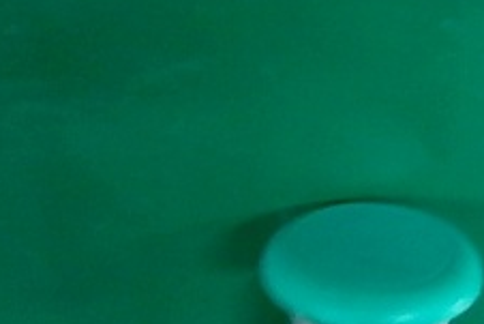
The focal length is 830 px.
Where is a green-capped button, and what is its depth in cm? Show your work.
Position in the image: (375, 273)
Edge pixels: (260, 272), (480, 272)
Span in the image = 480 − 260 = 220 px
Actual span ≈ 4.0 cm
Distance = focal length × actual span / span in the image = 830 × 4.0 / 220 = 15.1 cm
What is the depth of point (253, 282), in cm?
16.7
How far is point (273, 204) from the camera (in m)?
0.16
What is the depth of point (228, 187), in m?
0.16
